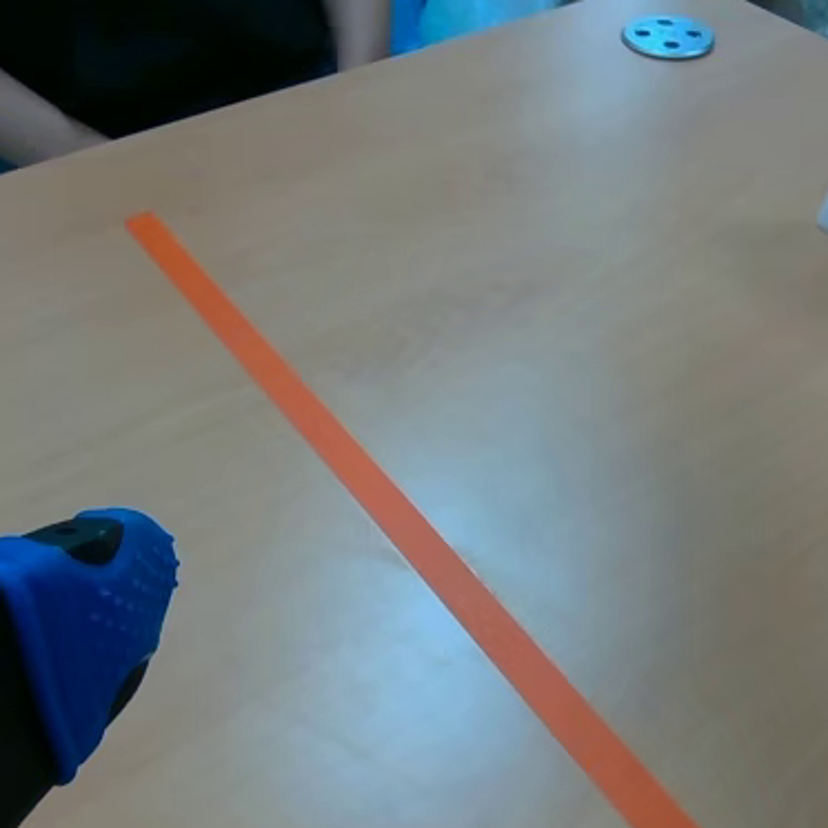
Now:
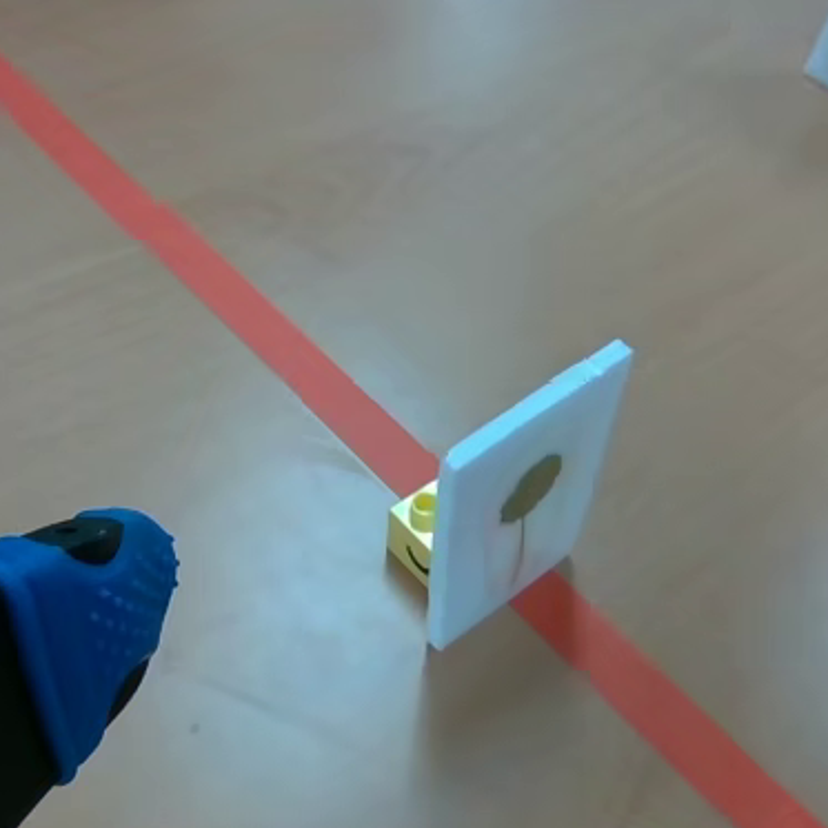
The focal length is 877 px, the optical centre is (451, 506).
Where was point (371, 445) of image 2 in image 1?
[413, 545]
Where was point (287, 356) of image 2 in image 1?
[358, 475]
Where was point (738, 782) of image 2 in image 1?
[656, 812]
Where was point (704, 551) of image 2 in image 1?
[659, 637]
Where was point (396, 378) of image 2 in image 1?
[437, 494]
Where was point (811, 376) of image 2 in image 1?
[773, 496]
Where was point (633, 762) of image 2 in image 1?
[579, 791]
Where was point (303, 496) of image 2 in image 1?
[360, 582]
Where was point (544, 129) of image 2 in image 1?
[580, 283]
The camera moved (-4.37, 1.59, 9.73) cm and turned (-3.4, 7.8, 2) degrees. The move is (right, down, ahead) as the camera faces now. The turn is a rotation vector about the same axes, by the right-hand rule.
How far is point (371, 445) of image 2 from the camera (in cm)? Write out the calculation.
Same point in image 1: (413, 545)
Lens distortion: small
Corrected for the turn = (413, 545) rotated by (3.4, -7.8, -2) degrees = (293, 496)
Shift in x = 293 − 371 = -78 px
Pixels from centre = 293 − 451 = -158 px
Depth = (focal length × move right − pixels from centre × move ahead) / shift = (877 × (-4.37) − (-158) × 9.73) / (-78) = (-3832.49 − (-1537.34)) / (-78) = -2295.15 / (-78) = 29.4 cm
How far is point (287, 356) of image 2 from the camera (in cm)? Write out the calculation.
Same point in image 1: (358, 475)
Lens distortion: small
Corrected for the turn = (358, 475) rotated by (3.4, -7.8, -2) degrees = (232, 427)
Shift in y = 427 − 356 = 71 px
Pixels from centre = 427 − 506 = -79 px
Depth = (focal length × move down − pixels from centre × move ahead) / shift = (877 × 1.59 − (-79) × 9.73) / 71 = (1394.43 − (-768.67)) / 71 = 2163.1 / 71 = 30.5 cm
